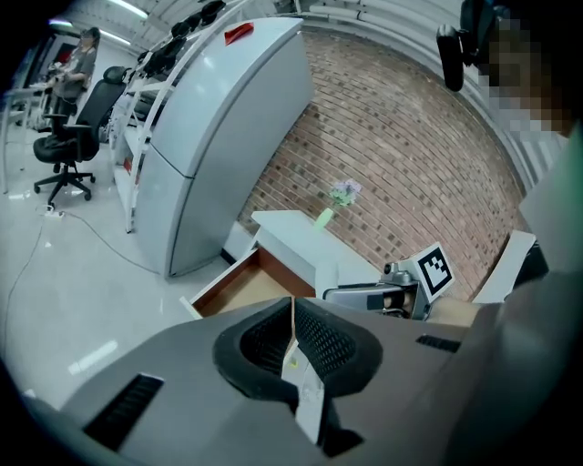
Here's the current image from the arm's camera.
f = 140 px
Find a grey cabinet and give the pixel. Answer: [214, 137]
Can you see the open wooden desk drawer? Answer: Yep
